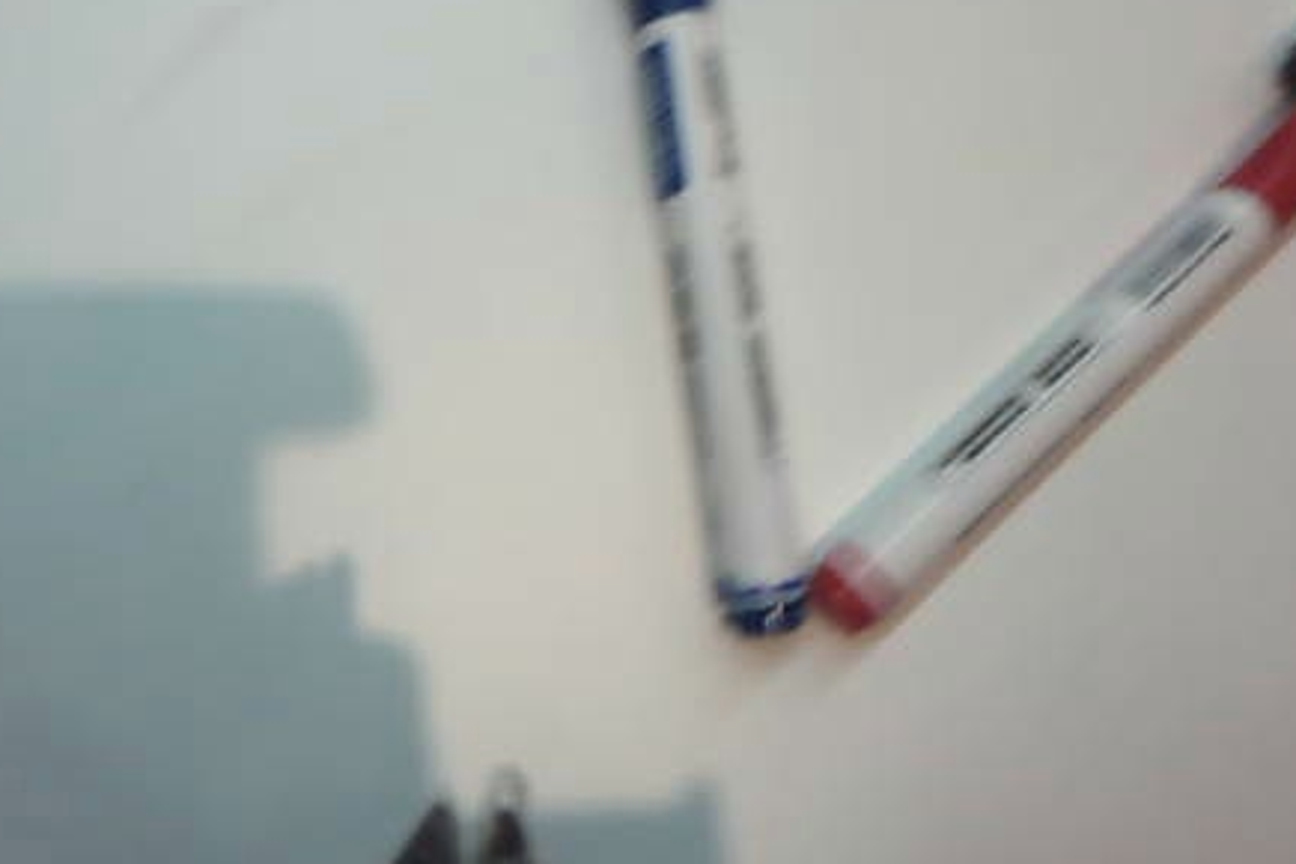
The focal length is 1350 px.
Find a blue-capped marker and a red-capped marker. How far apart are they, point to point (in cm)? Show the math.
Blue-capped marker: at (758, 555), depth ≈ 24.3 cm
Red-capped marker: at (904, 531), depth ≈ 24.4 cm
Gap across the image ≈ 2.7 cm
Depth gap = 24.4 − 24.3 = 0.1 cm
Total distance = √(gap across the image² + depth gap²) = √(2.7² + 0.1²) = 2.7 cm
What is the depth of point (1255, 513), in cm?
26.9
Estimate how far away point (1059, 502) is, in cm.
26.4
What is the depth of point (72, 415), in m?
0.241
